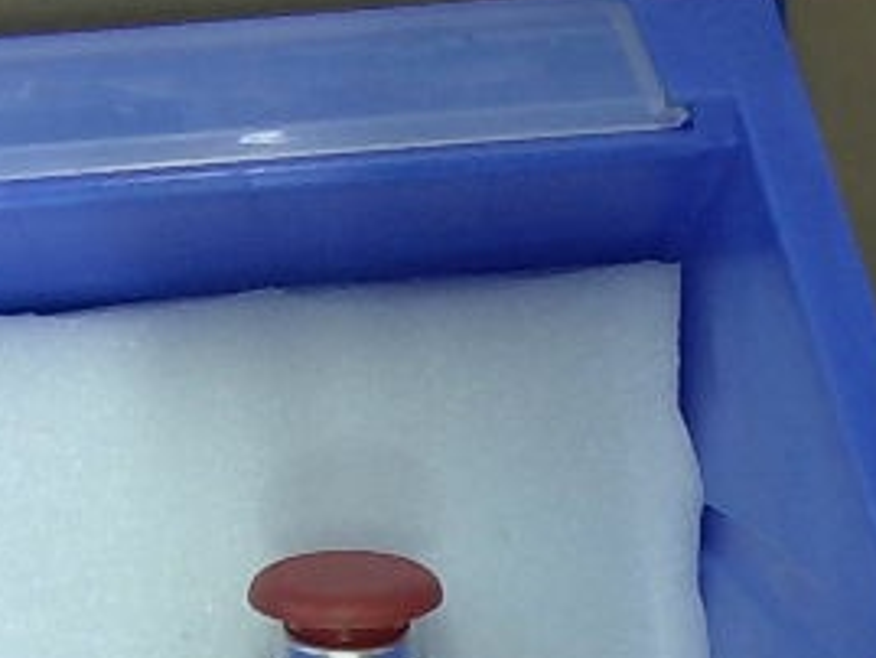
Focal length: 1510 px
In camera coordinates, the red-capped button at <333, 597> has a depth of eleven inches.
